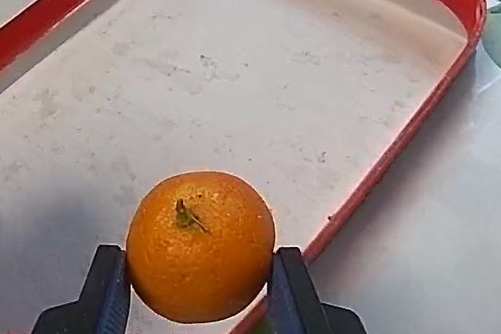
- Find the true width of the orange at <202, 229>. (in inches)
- 1.3 in
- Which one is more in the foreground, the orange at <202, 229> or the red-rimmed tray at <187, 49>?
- The orange
